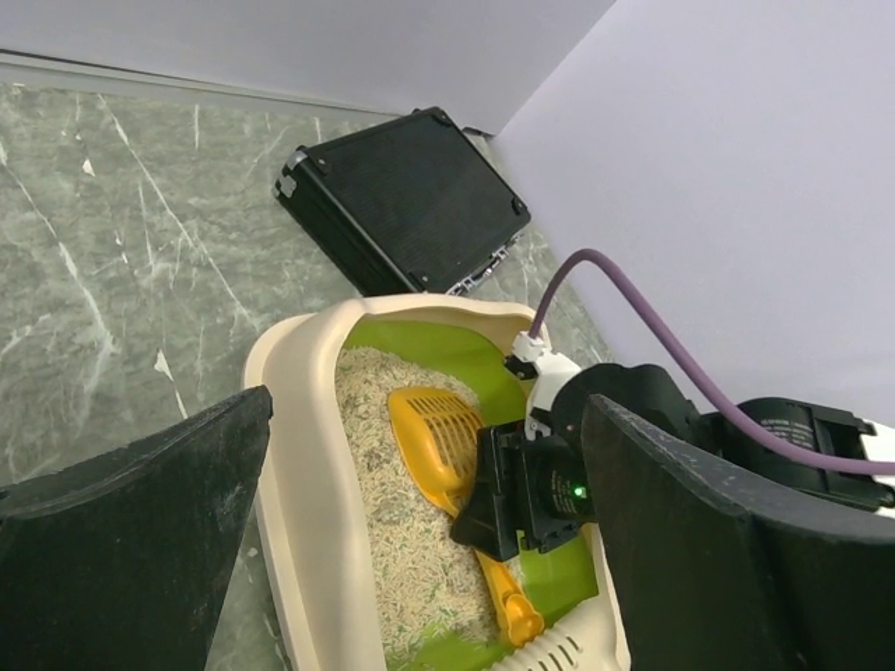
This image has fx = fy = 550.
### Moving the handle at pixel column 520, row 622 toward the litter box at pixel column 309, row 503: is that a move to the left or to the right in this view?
left

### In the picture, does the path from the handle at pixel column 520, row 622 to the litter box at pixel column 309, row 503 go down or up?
up

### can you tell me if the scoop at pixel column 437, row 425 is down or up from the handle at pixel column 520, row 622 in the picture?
up

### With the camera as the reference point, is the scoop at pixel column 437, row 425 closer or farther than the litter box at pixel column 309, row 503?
farther

